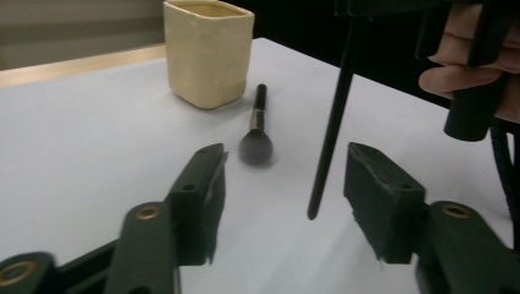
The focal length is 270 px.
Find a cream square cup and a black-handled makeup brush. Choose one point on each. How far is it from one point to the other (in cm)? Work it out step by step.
Cream square cup: pixel (209, 26), depth ≈ 25.9 cm
Black-handled makeup brush: pixel (255, 150), depth ≈ 24.8 cm
Difference across the image ≈ 13.0 cm
Depth difference = 25.9 − 24.8 = 1.1 cm
Straight-line distance = √(difference across the image² + depth difference²) = √(13.0² + 1.1²) = 13.0 cm
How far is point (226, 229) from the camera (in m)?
0.199
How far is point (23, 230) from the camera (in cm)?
17.4
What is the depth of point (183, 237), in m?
0.072
